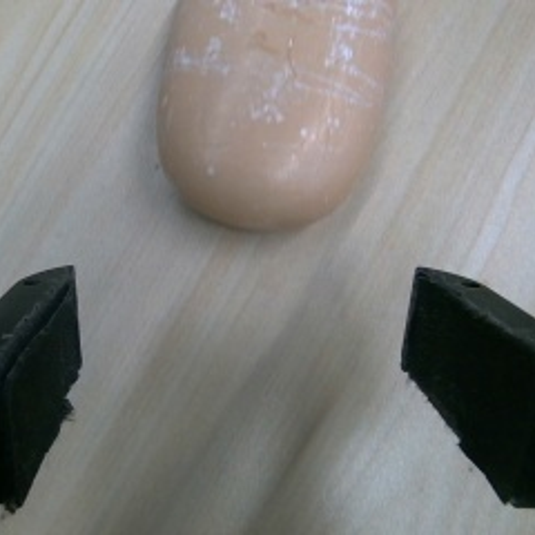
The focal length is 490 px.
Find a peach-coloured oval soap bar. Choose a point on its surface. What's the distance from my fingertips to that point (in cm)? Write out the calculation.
Where the fingertips would meet: at (242, 299), depth ≈ 11.4 cm
Peach-coloured oval soap bar: at (277, 63), depth ≈ 11.5 cm
Forward = object depth − fingertip depth = 11.5 − 11.4 = 0.1 cm
Right of the fingertips ≈ 0.9 cm
Down from the fingertips ≈ -5.6 cm
Straight-line distance = √(forward² + right² + down²) = √(0.1² + 0.9² + (-5.6)²) = 5.7 cm
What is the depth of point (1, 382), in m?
0.065
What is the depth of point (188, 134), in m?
0.116
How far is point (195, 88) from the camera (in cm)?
11.6
